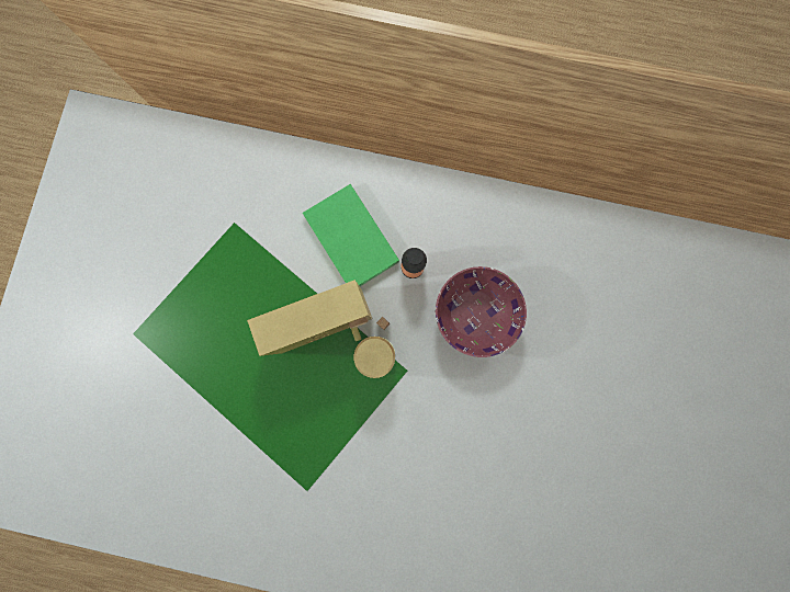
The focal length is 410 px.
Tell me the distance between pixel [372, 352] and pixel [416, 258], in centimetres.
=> 18.7 cm
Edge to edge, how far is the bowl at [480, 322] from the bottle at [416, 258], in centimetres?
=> 4.9 cm
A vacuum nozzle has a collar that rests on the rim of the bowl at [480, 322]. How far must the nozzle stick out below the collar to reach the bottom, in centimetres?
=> 6.9 cm
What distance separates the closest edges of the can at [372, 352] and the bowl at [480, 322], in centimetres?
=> 9.3 cm
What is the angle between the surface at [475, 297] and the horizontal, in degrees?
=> 1°
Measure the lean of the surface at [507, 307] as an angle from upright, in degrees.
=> 37°
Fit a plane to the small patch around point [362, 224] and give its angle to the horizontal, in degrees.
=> 0°
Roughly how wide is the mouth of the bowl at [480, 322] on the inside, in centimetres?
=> 16.6 cm
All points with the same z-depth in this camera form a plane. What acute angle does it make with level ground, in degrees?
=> 6°
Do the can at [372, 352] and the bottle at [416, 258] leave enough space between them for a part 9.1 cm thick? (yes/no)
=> yes
